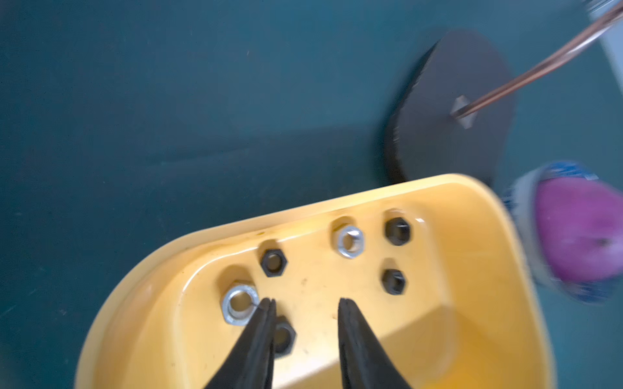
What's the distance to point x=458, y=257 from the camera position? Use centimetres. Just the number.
17.9
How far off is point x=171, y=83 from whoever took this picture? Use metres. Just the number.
0.165
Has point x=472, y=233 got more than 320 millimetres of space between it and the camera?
No
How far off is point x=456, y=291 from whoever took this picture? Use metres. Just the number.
0.183
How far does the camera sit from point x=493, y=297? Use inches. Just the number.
6.2
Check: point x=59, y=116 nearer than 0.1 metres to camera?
No
